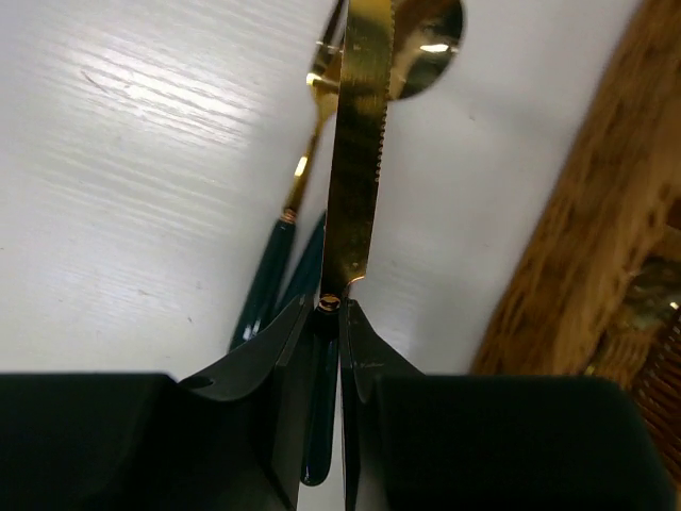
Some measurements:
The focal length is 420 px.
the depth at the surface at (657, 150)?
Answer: About 15.1 cm.
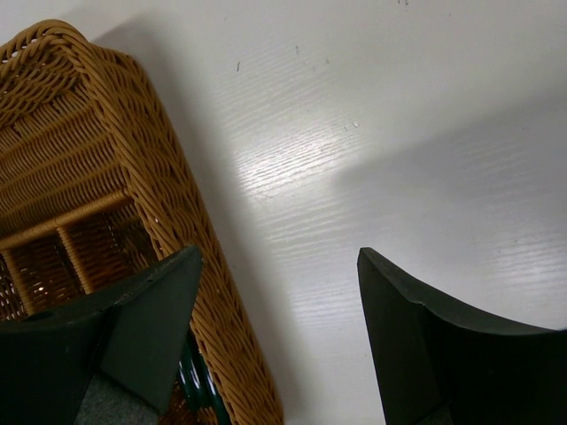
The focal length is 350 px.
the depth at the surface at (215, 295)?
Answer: About 27.9 cm.
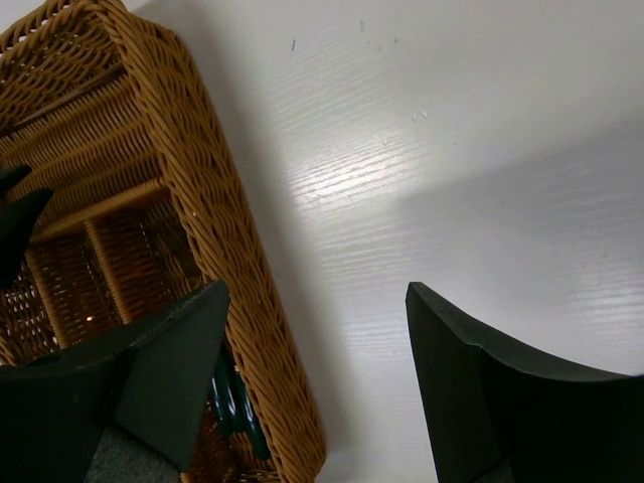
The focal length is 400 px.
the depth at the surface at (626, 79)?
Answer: About 19.5 cm.
